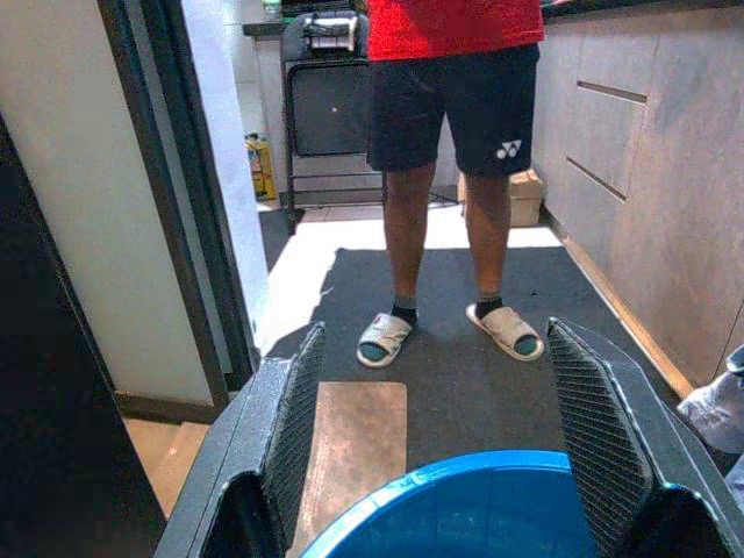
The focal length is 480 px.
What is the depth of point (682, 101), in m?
1.013
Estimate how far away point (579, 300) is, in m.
1.422
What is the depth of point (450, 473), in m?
0.289
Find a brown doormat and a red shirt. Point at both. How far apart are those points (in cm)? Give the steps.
Brown doormat: pixel (357, 453), depth ≈ 93.9 cm
Red shirt: pixel (407, 28), depth ≈ 91.2 cm
Difference across the image ≈ 83.7 cm
Depth difference = 93.9 − 91.2 = 2.7 cm
Total distance = √(difference across the image² + depth difference²) = √(83.7² + 2.7²) = 83.7 cm
